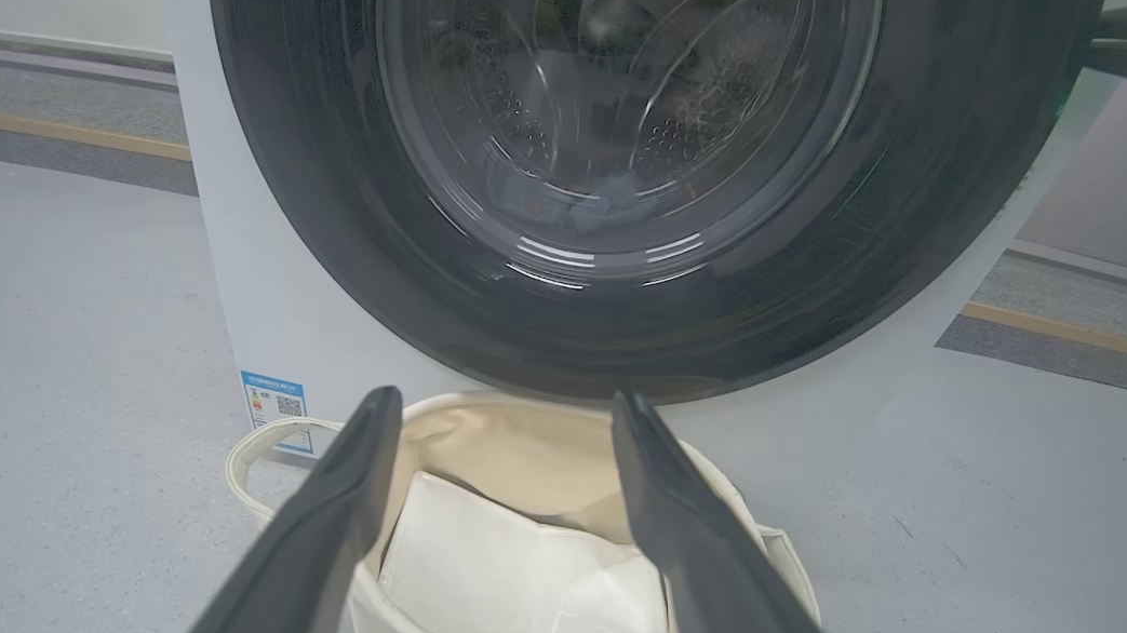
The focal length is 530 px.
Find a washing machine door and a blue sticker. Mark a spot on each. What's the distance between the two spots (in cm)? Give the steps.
Washing machine door: at (958, 164), depth ≈ 29.1 cm
Blue sticker: at (277, 402), depth ≈ 56.4 cm
Gap in the image plane ≈ 53.3 cm
Depth gap = 56.4 - 29.1 = 27.3 cm
Straight-line distance = sqrt(gap in the image plane^2 + depth gap^2) = sqrt(53.3^2 + 27.3^2) = 59.9 cm
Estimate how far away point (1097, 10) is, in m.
0.237
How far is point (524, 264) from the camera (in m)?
0.420
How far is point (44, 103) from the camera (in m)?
1.211
